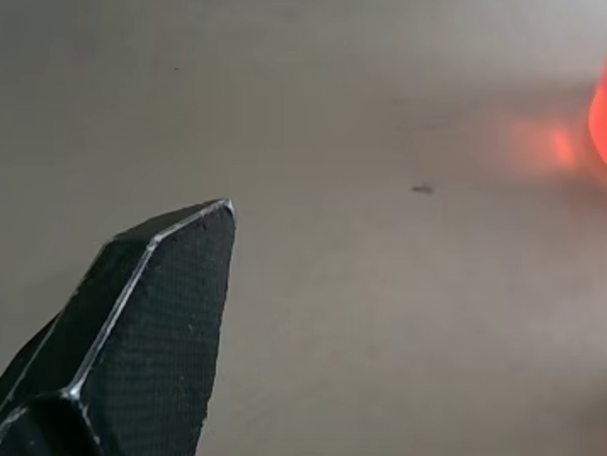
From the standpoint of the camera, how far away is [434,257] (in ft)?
0.801

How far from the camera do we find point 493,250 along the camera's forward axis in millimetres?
245

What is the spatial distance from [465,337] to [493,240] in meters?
0.043

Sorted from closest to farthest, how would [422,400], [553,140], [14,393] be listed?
[14,393] → [422,400] → [553,140]

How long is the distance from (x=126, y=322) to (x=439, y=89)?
25.1 cm

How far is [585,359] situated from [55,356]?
19.2 cm

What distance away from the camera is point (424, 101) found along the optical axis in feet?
0.966

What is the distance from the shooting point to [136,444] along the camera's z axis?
7.2 cm

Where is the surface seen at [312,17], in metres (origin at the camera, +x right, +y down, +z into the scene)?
(0.004, -0.105, 0.331)

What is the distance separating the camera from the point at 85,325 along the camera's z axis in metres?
0.069

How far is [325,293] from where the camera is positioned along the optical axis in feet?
0.779

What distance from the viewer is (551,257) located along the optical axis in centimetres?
24.2

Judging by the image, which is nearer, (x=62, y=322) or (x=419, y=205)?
(x=62, y=322)

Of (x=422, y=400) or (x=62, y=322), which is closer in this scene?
(x=62, y=322)

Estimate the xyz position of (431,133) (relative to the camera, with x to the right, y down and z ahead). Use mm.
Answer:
(54, -41, 282)

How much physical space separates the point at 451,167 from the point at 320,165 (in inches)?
2.10

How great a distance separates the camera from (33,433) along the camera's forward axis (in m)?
0.064

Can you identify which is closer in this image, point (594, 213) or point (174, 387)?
point (174, 387)

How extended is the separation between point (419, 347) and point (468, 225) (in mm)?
55

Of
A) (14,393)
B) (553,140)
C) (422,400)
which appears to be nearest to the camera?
(14,393)

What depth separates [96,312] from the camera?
7.1 centimetres

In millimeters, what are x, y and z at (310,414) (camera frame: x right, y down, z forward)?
(2, 56, 212)

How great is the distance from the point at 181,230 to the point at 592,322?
183 mm
